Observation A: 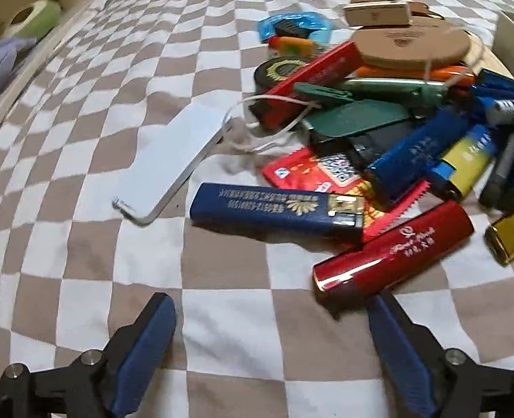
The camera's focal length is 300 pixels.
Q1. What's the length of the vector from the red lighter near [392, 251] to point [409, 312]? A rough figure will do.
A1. 1 inch

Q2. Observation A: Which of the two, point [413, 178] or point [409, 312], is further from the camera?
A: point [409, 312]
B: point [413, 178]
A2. B

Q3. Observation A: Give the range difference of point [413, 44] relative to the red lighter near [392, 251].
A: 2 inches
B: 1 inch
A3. A

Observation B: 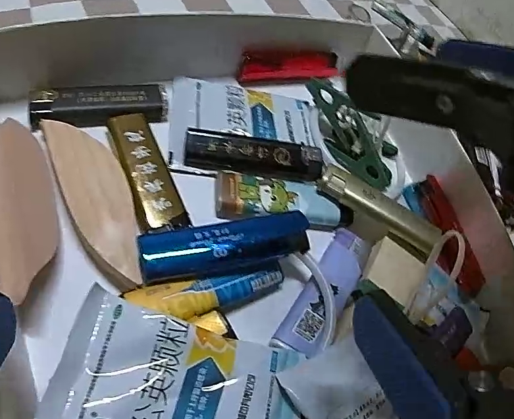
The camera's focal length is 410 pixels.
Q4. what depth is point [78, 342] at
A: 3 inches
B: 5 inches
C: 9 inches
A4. B

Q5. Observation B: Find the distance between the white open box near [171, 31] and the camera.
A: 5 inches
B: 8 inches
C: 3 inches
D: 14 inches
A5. B

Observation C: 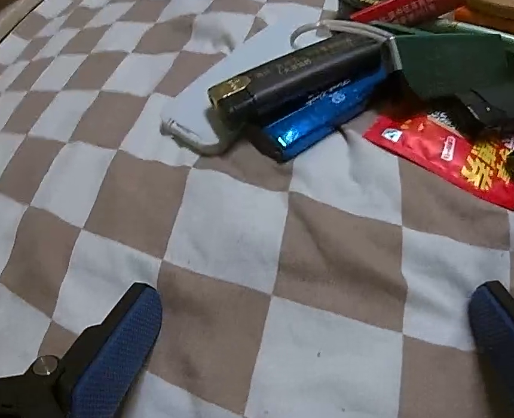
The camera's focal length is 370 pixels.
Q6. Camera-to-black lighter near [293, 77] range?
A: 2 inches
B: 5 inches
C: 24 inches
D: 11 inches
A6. B

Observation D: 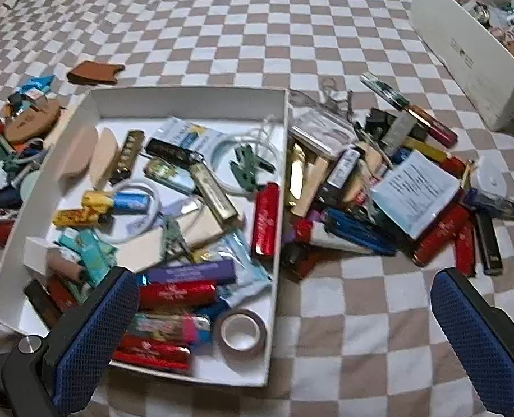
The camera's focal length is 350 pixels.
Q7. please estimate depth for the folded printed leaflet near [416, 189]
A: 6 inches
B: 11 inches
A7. B

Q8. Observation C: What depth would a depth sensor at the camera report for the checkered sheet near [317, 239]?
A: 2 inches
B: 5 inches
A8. B

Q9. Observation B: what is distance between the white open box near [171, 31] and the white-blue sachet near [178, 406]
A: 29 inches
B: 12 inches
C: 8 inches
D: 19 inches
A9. C

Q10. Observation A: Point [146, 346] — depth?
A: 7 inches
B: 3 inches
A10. B

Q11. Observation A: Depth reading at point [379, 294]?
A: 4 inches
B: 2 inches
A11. A

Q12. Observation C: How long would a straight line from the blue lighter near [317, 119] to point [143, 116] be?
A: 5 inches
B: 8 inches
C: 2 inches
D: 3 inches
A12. D

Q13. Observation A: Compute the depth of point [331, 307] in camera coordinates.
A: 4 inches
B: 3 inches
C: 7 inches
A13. A

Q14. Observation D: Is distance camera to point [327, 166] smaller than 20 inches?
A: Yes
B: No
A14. A

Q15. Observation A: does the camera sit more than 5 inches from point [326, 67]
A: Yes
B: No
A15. A

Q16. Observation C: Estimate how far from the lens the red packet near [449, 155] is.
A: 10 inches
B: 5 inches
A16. B

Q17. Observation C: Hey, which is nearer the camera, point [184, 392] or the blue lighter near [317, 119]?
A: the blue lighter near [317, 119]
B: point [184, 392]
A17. B

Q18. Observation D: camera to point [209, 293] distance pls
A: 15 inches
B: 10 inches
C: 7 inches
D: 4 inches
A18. B

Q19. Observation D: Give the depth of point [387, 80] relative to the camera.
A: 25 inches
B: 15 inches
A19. B

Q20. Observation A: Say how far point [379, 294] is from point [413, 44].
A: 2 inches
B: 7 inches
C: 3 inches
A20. B

